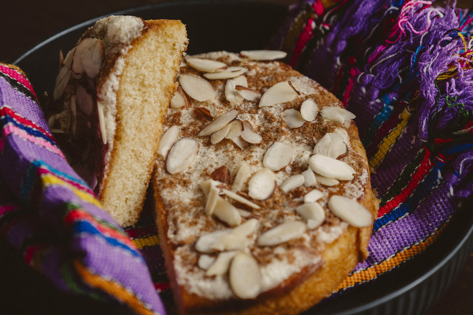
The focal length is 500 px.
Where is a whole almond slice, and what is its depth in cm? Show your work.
Position in the image: (282, 233)
Edge pixels: (256, 242), (306, 225)
Span in pixels = √((306 - 256)² + (242 - 225)²) = 53 px
Real span ≈ 2.1 cm
Distance = focal length × real span / span in pixels = 500 × 2.1 / 53 = 19.8 cm
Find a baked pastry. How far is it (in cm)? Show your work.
Position in the image: (118, 106)
Edge pixels: (105, 208), (130, 17)
Span in pixels = √((130 - 105)² + (208 - 17)²) = 193 px
Real span ≈ 9.1 cm
Distance = focal length × real span / span in pixels = 500 × 9.1 / 193 = 23.6 cm
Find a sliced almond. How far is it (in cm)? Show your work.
Position in the image: (245, 277)
Edge pixels: (241, 252), (249, 298)
Span in pixels = √((249 - 241)² + (298 - 252)²) = 47 px
Real span ≈ 1.7 cm
Distance = focal length × real span / span in pixels = 500 × 1.7 / 47 = 18.1 cm
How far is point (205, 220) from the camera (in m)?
0.210
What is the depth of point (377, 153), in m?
0.273
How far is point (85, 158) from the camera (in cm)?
24.0
